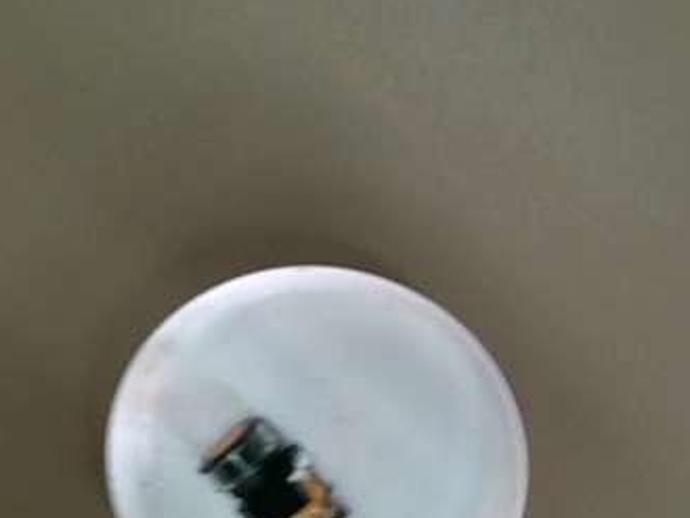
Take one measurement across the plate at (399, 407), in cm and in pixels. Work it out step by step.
Real size ≈ 18.7 cm
Edge pixels: (105, 463), (525, 463)
Size in pixels = 525 - 105 = 420 px
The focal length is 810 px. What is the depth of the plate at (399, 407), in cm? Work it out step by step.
Distance = focal length · real size / size in pixels = 810 · 18.7 / 420 = 36.1 cm
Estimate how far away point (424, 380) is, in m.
0.36
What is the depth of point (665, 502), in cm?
36.8
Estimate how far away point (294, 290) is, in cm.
35.6
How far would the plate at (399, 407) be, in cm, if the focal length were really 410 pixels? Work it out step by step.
Distance = focal length · real size / size in pixels = 410 · 18.7 / 420 = 18.3 cm
